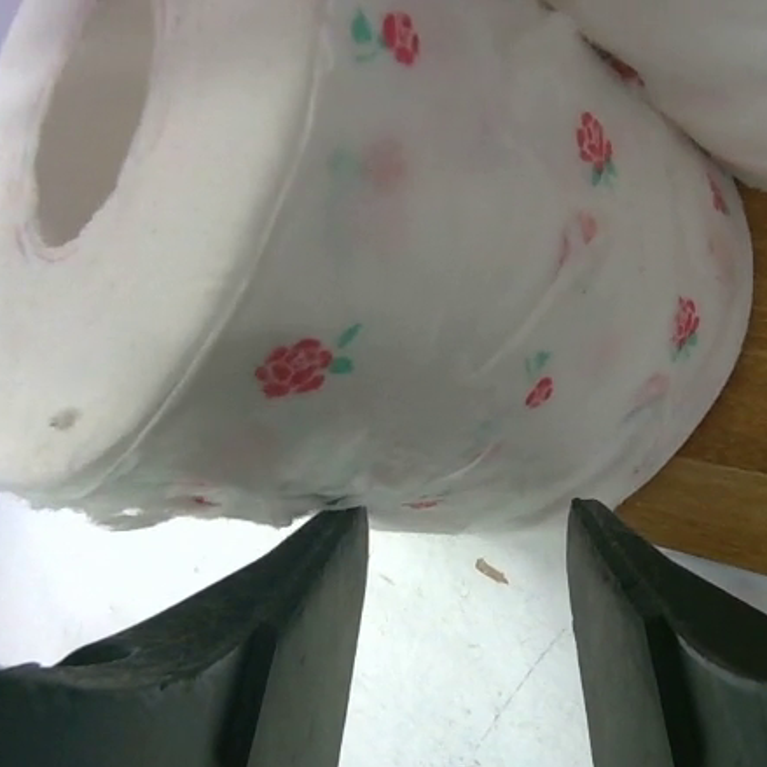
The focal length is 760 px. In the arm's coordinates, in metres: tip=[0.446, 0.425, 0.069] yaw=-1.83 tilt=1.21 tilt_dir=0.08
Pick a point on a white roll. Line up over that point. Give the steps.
White roll: at (350, 252)
Where the gripper would land: (466, 511)
Error right in the picture: about 0.033 m, after correcting for the viewing angle (in raw pixels, the point is left of the landing spot)
Error up in the picture: about 0.024 m
Picture right, in the arm's axes = (cos(yaw), sin(yaw)) = (cos(-1.83), sin(-1.83)) = (-0.256, -0.967)
Picture up, in the arm's axes = (-sin(yaw), cos(yaw)) = (0.967, -0.256)
Move = error right * picture right + error up * picture up = 0.033 * (-0.256, -0.967) + 0.024 * (0.967, -0.256) = (0.015, -0.038) m
Goal = tip + move = (0.446, 0.425) + (0.015, -0.038) = (0.461, 0.387) m
Length of the move = sqrt(0.015^2 + (-0.038)^2) = 0.041 m
Lined up before the move (within 0.02 m)? 0.041 >= 0.02, so no
